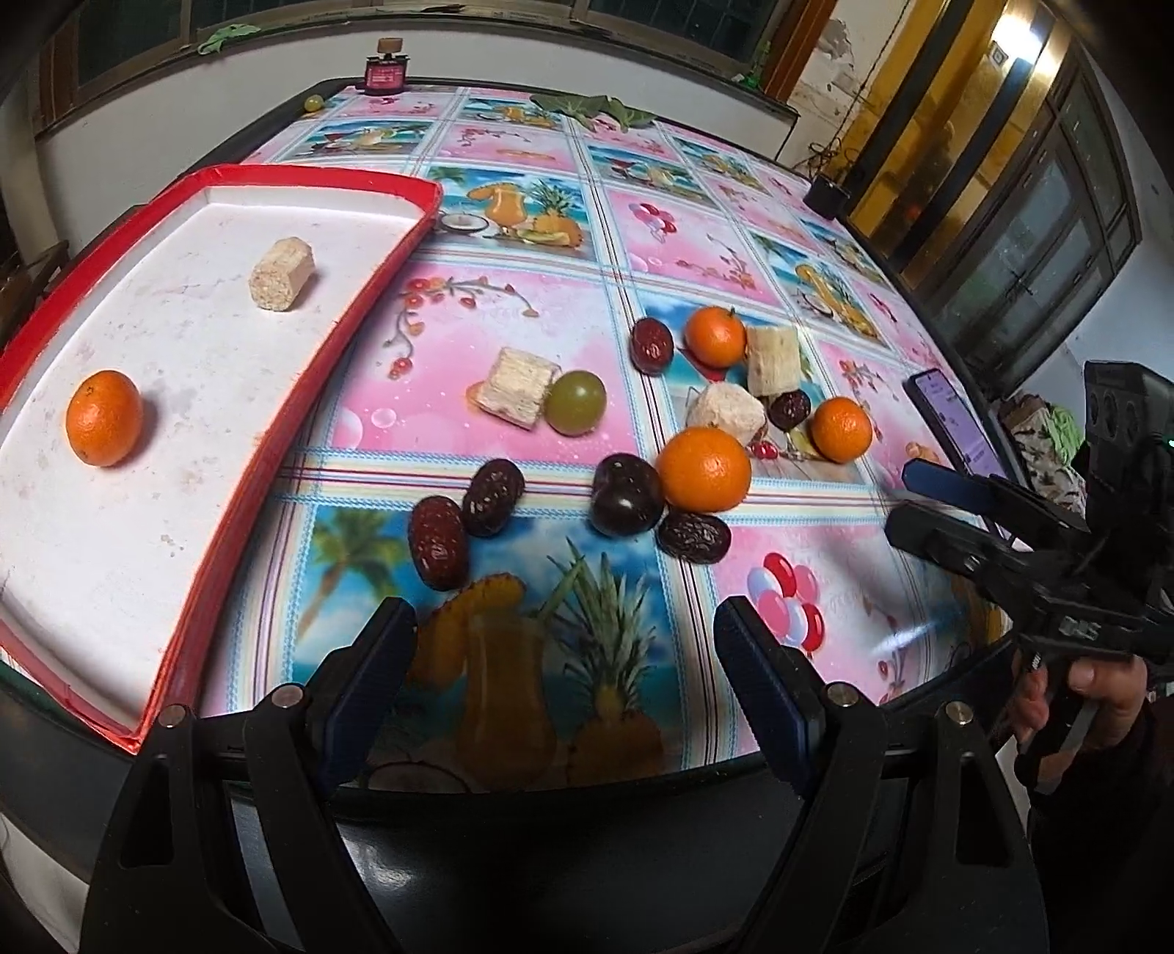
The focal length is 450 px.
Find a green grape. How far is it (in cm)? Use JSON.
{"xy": [577, 402], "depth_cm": 16.6}
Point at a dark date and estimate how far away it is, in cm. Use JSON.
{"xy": [495, 488], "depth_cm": 14.5}
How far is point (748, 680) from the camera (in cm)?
9.0
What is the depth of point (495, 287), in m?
0.221
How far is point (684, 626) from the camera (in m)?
0.151
